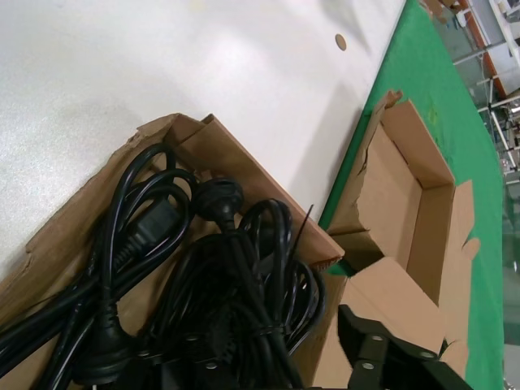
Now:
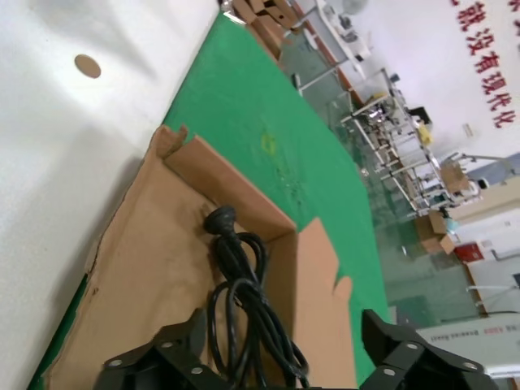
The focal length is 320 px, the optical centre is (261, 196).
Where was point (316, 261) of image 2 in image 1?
[461, 212]
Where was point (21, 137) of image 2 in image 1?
[317, 84]
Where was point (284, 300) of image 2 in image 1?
[439, 227]
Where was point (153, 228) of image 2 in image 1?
[369, 155]
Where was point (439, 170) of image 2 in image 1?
out of view
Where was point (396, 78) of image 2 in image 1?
out of view
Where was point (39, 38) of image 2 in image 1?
[322, 22]
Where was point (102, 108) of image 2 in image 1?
[346, 71]
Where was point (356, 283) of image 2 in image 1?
[480, 250]
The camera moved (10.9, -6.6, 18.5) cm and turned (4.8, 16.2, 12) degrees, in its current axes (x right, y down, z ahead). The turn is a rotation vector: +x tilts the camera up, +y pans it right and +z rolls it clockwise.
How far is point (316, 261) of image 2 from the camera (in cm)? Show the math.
In image 1: (461, 212)
Lens distortion: small
Corrected for the turn = (461, 212) rotated by (-4.8, -16.2, -12) degrees = (354, 207)
Disparity in y = 207 - 261 = -54 px
Pixels from centre = 207 - 196 = 11 px
Depth = (focal length · move down - pixels from centre · move ahead) / disparity = (320 · (-6.6) - 11 · 18.5) / (-54) = (-2112 - 203.5) / (-54) = -2315.5 / (-54) = 42.9 cm
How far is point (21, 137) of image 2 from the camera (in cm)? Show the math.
In image 1: (317, 84)
Lens distortion: small
Corrected for the turn = (317, 84) rotated by (-4.8, -16.2, -12) degrees = (205, 114)
Disparity in x = 205 - 21 = 184 px
Pixels from centre = 205 - 261 = -56 px
Depth = (focal length · move right - pixels from centre · move ahead) / disparity = (320 · 10.9 - (-56) · 18.5) / 184 = (3488 - (-1036)) / 184 = 4524 / 184 = 24.6 cm
